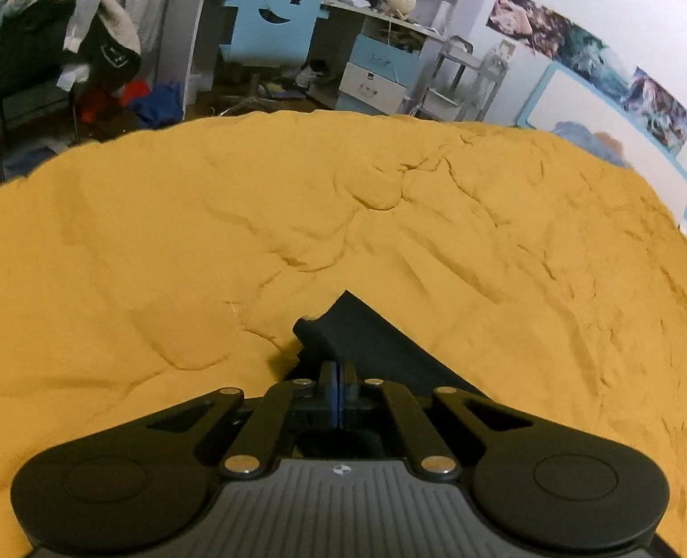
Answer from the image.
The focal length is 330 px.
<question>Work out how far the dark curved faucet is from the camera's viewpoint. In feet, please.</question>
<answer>I don't see any dark curved faucet in this image.</answer>
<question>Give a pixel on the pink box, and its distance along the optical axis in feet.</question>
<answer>I don't see a pink box.</answer>
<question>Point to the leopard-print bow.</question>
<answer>I don't see any leopard-print bow in this image.</answer>
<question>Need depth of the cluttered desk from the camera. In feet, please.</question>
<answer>4.4 ft.</answer>
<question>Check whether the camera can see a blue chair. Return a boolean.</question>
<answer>True</answer>
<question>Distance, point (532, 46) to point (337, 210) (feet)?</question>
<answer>5.9 ft.</answer>
